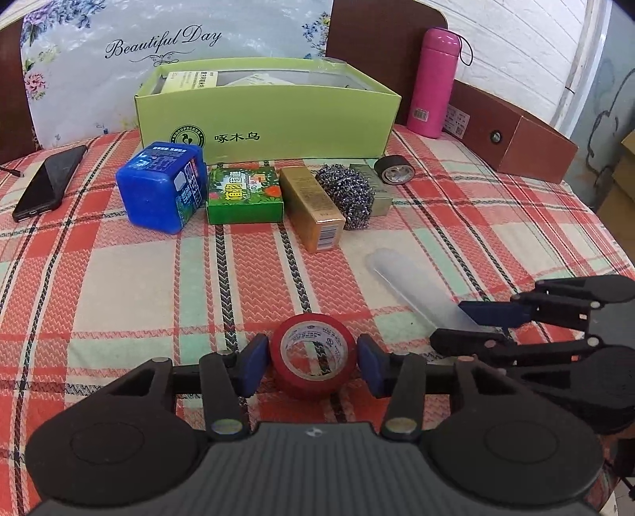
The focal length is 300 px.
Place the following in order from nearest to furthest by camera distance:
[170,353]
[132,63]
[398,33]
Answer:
[170,353], [132,63], [398,33]

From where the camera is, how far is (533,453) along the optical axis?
40mm

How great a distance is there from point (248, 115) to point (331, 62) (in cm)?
21.2

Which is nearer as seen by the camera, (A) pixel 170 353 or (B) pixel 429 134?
(A) pixel 170 353

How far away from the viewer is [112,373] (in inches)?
5.29

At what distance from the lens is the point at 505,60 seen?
41.3 cm

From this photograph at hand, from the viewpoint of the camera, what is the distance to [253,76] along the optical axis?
0.340m

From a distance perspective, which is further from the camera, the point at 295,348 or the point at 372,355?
the point at 295,348

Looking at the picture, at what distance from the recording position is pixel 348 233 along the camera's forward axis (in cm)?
24.5

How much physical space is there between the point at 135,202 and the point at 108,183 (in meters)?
0.101

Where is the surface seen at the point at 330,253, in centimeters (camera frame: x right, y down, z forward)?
(1.3, -1.2, 22.6)

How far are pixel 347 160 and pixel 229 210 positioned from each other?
0.174m

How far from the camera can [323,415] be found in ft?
0.468

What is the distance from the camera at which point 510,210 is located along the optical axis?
33.5cm

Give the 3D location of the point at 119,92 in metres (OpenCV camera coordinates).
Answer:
(-0.285, -0.259, 0.305)

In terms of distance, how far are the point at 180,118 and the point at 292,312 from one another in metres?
0.207

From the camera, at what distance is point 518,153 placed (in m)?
0.378

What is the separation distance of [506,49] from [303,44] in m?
0.451

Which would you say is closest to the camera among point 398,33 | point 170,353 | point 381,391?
point 381,391

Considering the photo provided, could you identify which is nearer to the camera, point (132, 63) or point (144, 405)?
point (144, 405)

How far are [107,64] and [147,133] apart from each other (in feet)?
0.694

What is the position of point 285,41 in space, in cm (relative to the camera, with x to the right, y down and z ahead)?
(-3.9, -32.4, 32.8)

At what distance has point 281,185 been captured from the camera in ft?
0.815
